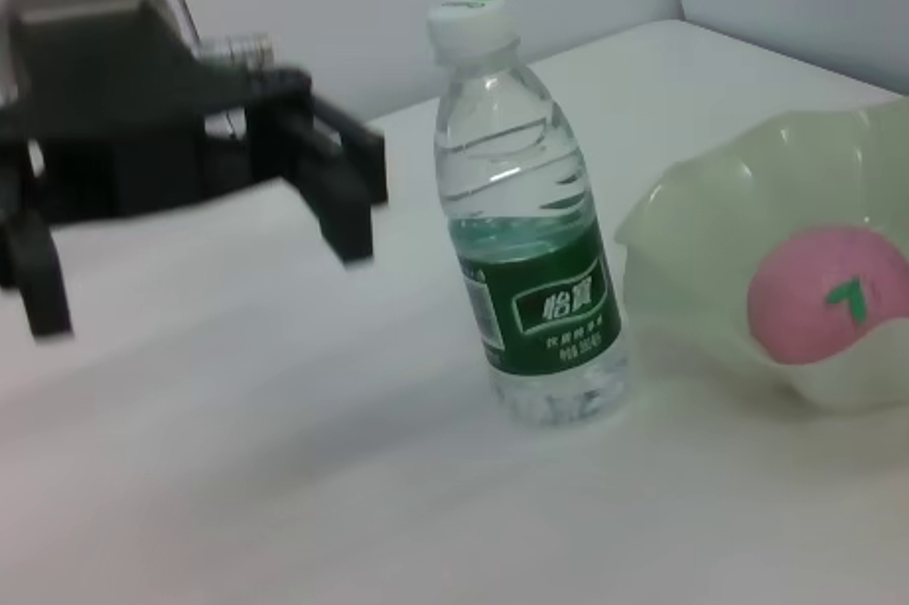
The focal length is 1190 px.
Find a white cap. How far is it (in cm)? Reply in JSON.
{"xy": [470, 28], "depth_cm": 43.5}
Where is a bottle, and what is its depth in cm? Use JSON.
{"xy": [513, 182], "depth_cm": 45.4}
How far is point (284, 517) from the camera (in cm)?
48.1
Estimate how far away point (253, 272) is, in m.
0.701
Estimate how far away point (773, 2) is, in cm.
85.6
